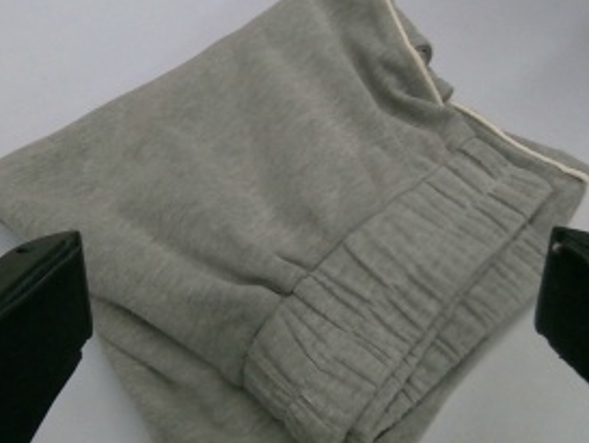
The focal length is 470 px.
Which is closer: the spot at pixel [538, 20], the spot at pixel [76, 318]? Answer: spot at pixel [76, 318]
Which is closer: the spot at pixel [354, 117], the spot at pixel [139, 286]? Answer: spot at pixel [139, 286]
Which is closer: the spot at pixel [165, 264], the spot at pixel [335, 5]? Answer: spot at pixel [165, 264]
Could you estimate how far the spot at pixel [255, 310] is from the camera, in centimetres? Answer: 15.9
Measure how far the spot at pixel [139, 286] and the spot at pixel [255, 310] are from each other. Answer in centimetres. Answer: 4.2
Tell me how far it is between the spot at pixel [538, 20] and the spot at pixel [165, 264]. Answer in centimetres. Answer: 30.9
